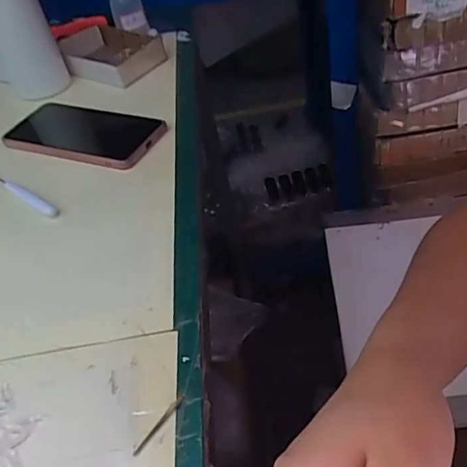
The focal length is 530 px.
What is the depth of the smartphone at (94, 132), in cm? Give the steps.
Opposite edges: (2, 140), (166, 124)
Real size across the view ≈ 17.2 cm
Size in pixels = √((166 − 2)² + (140 − 124)²) = 165 px
Depth = focal length × real size ÷ size in pixels = 530 × 17.2 ÷ 165 = 55.2 cm
